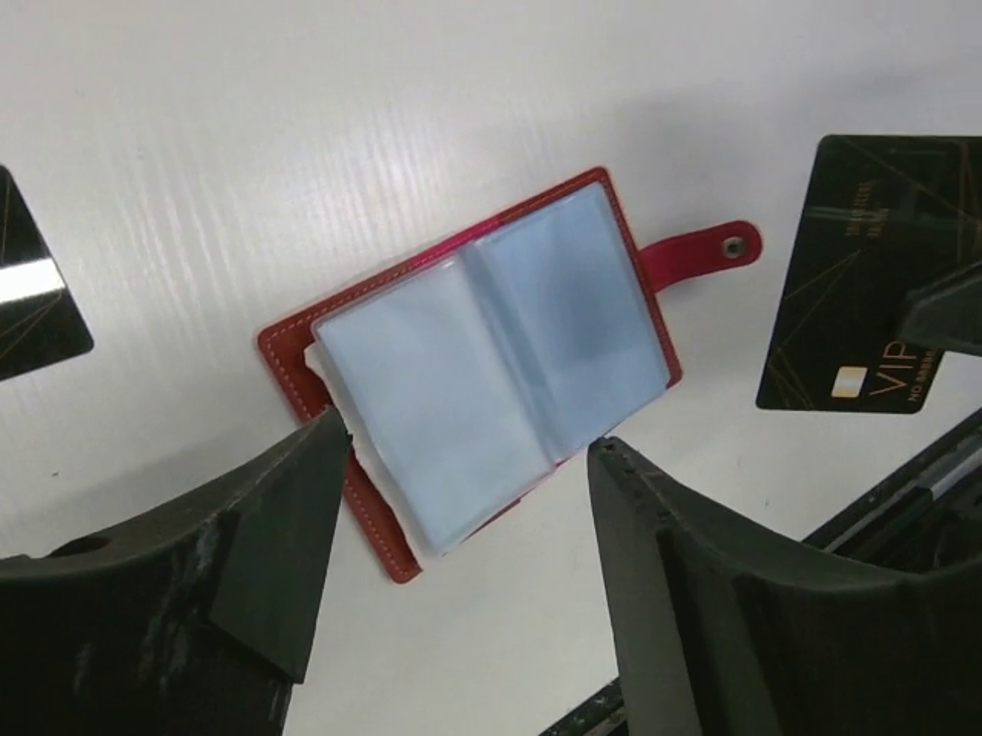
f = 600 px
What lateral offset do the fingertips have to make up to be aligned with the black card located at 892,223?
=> Right 11.6 cm.
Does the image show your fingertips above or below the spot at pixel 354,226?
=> Below.
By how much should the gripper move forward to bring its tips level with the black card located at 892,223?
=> 5.7 cm.
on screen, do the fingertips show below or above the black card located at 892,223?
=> Below.
